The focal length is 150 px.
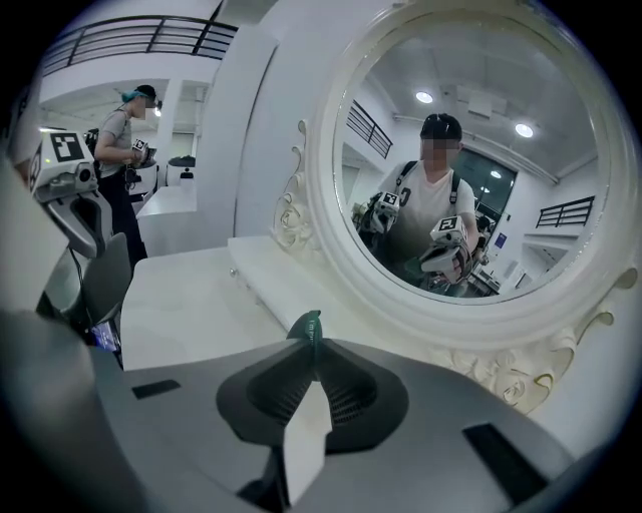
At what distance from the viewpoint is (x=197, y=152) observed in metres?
0.57

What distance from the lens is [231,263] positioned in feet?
1.47

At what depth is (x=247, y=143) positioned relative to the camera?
26.52 inches

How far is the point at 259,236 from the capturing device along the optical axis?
44.3 cm

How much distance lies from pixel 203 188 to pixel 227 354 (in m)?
0.91

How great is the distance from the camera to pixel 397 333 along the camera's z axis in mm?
207

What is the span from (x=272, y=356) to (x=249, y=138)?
3.320ft

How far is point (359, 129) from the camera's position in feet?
10.30

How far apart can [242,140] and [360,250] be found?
3.141 feet

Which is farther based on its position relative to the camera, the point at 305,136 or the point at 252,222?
the point at 252,222

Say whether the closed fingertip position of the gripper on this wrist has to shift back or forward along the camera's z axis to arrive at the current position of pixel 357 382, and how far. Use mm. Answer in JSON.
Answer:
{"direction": "back", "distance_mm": 41}

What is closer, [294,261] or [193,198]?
[294,261]

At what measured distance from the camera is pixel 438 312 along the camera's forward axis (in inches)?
6.51

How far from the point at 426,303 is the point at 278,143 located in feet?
2.13

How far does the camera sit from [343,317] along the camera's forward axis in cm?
26.5

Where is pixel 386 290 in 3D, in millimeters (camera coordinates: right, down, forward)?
(104, 38, 217)

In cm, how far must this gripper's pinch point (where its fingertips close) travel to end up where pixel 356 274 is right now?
16.0

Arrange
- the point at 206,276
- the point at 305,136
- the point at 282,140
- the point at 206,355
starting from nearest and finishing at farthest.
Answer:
the point at 206,355 < the point at 305,136 < the point at 206,276 < the point at 282,140

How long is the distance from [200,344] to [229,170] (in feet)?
3.03

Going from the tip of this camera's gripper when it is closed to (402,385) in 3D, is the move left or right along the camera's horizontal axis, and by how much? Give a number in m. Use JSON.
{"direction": "right", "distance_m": 0.041}

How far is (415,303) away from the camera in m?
0.19

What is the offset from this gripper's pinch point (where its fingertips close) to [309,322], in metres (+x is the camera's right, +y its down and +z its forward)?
(0.000, -0.008, 0.007)

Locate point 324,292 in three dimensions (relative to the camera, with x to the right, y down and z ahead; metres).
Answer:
(0.013, 0.056, 0.308)

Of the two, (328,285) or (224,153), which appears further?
(224,153)

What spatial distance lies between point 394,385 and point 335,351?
0.04 metres

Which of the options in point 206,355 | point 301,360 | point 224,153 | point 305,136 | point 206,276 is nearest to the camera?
point 301,360

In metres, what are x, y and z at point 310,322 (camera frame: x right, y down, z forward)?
(-0.006, 0.045, 0.113)
